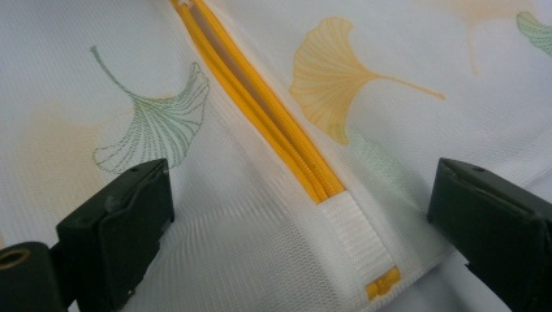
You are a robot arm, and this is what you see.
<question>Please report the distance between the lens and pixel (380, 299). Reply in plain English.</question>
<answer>About 2.9 inches.</answer>
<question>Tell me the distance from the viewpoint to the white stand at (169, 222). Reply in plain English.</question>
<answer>I don't see the white stand anywhere in the frame.</answer>
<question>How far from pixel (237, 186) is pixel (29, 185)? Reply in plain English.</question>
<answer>Roughly 3.0 inches.</answer>
